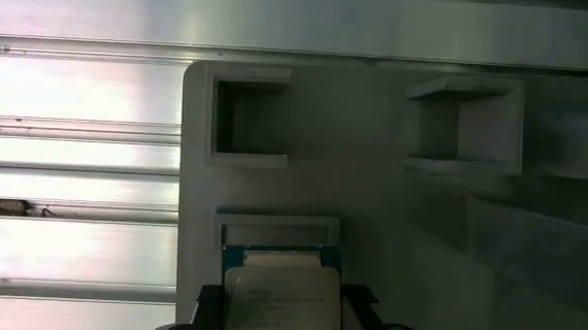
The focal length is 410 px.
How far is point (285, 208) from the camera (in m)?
0.197
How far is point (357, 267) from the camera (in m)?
0.199
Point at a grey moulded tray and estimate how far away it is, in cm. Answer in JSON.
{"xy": [462, 122], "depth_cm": 19.4}
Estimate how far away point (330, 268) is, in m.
0.151
